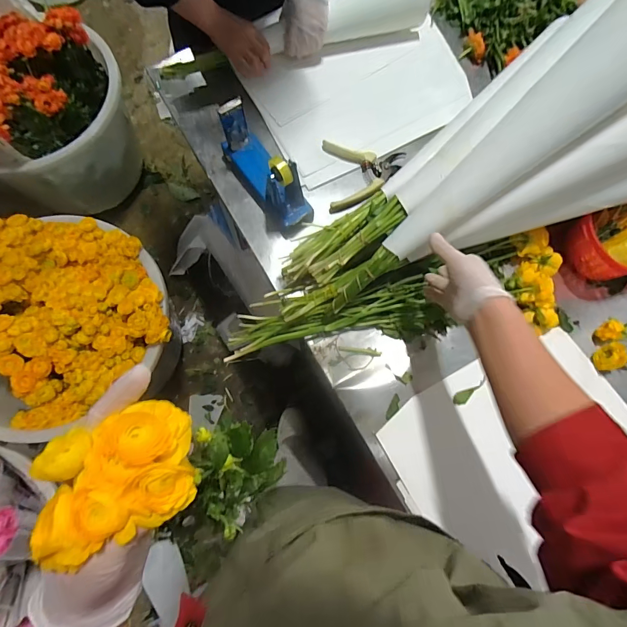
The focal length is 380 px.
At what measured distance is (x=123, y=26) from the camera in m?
1.77

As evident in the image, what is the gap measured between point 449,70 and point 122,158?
1.10m

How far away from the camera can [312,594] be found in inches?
9.61

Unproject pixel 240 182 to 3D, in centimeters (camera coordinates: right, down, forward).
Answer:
(-13.6, -24.4, 71.1)

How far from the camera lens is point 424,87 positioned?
78.3 cm

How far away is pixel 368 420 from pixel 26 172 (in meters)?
1.21

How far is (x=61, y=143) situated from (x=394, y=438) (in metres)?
1.32

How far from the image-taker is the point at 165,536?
1.27 metres

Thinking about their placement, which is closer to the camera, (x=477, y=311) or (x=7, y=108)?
(x=477, y=311)

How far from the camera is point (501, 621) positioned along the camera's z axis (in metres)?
0.19

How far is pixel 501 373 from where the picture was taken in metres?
0.41

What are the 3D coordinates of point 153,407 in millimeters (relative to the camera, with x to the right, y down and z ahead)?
(-101, 60, 242)

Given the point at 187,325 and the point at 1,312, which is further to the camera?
the point at 187,325

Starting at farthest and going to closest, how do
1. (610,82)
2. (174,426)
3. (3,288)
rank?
1. (3,288)
2. (610,82)
3. (174,426)

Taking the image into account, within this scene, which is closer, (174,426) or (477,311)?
(174,426)

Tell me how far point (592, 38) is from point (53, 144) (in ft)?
4.54

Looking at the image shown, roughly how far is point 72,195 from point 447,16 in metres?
1.26

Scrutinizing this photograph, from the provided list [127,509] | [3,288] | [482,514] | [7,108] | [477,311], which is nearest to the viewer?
[127,509]

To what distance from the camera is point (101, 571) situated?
209 millimetres

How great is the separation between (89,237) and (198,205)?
63.1cm

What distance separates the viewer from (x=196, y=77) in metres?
0.79

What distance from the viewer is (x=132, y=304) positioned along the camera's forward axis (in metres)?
0.94

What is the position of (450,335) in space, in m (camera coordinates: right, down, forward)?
(0.230, 0.037, 0.643)
